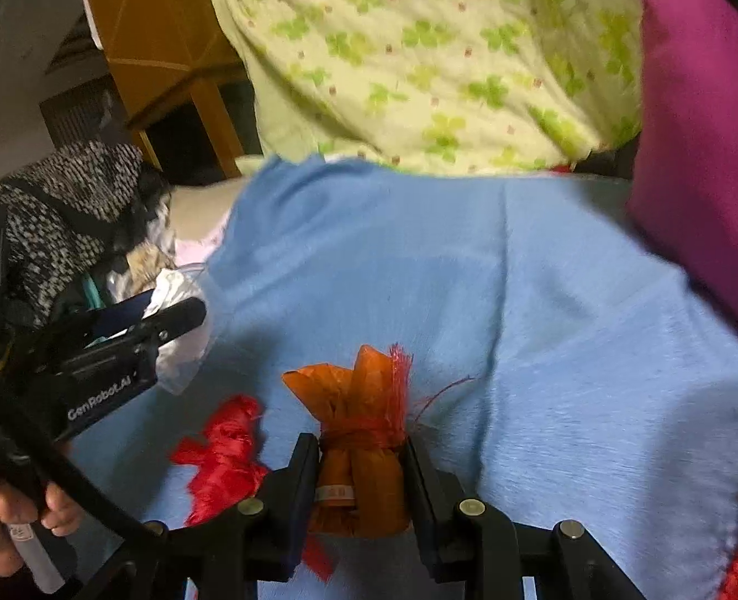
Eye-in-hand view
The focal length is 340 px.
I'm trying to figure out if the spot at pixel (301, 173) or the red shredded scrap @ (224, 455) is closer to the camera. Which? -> the red shredded scrap @ (224, 455)
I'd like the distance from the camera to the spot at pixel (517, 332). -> 24.0 cm
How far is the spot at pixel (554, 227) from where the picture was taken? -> 37.0 cm
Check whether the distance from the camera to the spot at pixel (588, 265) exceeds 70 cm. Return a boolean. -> false
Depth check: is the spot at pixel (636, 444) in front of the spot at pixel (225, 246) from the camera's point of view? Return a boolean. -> true
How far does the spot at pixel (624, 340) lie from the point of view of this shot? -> 20.7 cm
